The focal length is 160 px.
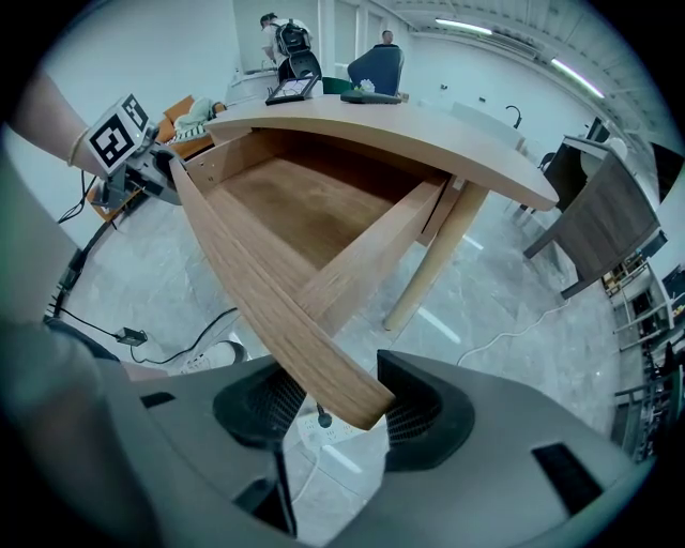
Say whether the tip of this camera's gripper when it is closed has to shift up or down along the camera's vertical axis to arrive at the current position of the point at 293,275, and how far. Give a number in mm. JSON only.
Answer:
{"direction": "up", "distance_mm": 50}

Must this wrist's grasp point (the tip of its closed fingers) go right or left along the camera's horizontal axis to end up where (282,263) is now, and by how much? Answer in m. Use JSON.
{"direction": "left", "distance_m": 0.044}

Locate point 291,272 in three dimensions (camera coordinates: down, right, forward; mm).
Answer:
(0, -41, 133)

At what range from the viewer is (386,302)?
49.3 centimetres

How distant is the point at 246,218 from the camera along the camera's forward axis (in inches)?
6.17

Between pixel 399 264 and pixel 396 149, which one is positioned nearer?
pixel 396 149

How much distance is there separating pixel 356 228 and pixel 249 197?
0.457 feet

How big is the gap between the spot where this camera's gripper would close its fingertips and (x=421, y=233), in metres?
0.17

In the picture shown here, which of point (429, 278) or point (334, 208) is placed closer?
point (334, 208)

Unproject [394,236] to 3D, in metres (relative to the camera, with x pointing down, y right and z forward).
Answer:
(-0.024, 0.035, 0.100)

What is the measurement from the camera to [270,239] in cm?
14.6

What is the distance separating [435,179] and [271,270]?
0.18 m

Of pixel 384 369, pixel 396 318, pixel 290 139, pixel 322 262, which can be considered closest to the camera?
pixel 384 369

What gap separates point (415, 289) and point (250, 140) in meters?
0.42

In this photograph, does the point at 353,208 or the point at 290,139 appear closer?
the point at 353,208

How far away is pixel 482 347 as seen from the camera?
40.4 cm

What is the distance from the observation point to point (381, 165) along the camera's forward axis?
215 mm

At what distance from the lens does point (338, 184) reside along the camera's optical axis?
181 millimetres

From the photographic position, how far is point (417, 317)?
18.35 inches

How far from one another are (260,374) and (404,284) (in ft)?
1.74

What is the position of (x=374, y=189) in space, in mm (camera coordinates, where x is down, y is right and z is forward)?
(-97, 40, 176)

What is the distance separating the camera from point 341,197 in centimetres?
16.9

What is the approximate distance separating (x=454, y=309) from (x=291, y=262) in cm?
56.5

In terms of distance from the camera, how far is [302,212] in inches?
6.26

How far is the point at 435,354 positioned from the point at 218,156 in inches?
26.06

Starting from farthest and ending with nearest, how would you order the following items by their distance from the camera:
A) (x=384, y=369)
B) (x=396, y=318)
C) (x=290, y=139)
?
(x=396, y=318), (x=290, y=139), (x=384, y=369)

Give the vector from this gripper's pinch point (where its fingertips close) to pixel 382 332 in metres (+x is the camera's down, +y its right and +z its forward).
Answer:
(0.123, 0.131, 0.339)
